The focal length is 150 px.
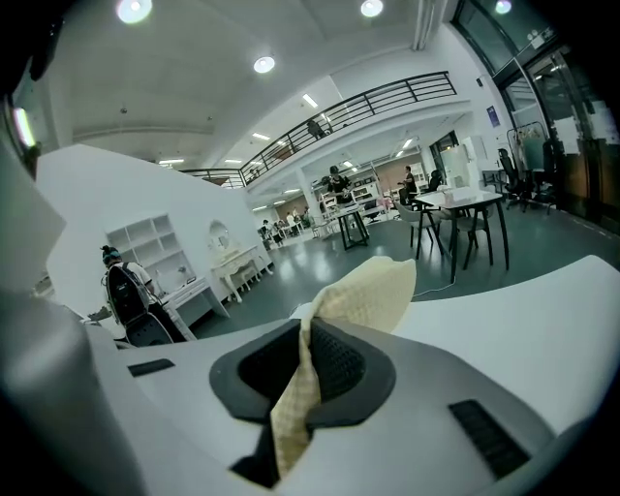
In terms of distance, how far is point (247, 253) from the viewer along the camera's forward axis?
2.884m

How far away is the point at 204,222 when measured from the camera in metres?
2.524

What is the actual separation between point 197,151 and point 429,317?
9.010 meters

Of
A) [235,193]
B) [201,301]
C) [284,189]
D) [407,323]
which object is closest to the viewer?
[407,323]

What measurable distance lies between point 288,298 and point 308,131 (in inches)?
199.87

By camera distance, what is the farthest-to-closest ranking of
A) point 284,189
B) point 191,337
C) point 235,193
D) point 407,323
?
point 284,189 > point 235,193 > point 191,337 > point 407,323

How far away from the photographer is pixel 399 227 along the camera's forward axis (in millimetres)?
3139

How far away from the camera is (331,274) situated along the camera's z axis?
231.0 centimetres

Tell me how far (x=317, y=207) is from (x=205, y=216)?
320.3 cm

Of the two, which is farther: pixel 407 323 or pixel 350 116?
pixel 350 116

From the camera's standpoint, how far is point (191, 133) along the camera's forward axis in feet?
13.806

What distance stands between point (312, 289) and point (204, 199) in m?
2.754

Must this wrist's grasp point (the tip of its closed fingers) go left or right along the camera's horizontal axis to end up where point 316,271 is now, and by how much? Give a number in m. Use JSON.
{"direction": "right", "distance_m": 0.171}

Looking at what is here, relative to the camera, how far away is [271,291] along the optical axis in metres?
2.509

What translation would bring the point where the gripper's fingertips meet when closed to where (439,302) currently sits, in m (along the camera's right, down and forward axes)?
(0.364, 0.102, 0.197)

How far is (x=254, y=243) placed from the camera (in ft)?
11.913

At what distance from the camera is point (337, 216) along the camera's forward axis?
280.5 cm

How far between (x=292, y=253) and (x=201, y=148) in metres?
6.814

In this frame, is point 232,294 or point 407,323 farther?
point 232,294

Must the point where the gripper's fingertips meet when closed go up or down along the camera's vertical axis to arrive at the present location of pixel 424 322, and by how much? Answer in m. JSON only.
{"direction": "down", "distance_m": 0.135}

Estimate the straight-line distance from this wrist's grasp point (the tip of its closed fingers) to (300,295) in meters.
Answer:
2.059

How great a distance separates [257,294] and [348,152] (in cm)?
497.7

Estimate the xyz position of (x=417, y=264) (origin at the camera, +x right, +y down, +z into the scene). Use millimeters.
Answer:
(1396, 250, 1607)

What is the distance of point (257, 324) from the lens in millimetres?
1740

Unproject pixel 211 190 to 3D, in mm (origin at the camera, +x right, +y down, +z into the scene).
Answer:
(-2100, -1211, 2789)

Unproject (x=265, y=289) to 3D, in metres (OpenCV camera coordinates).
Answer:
(-0.784, 0.832, 2.668)

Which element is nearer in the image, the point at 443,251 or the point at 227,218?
the point at 443,251
